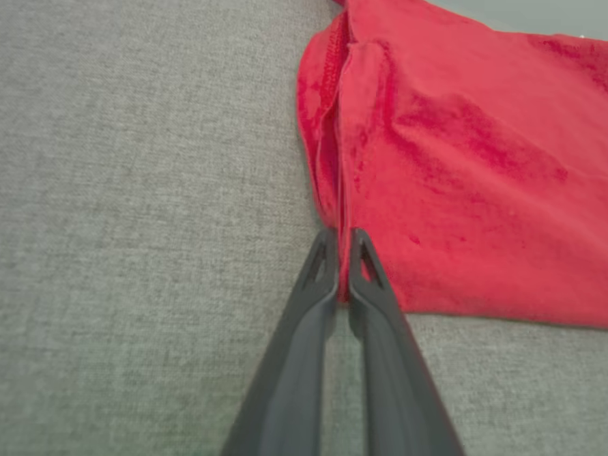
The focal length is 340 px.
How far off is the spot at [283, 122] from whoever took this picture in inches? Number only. 5.4
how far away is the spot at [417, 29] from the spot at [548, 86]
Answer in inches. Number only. 3.7
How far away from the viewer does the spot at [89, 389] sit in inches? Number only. 3.2
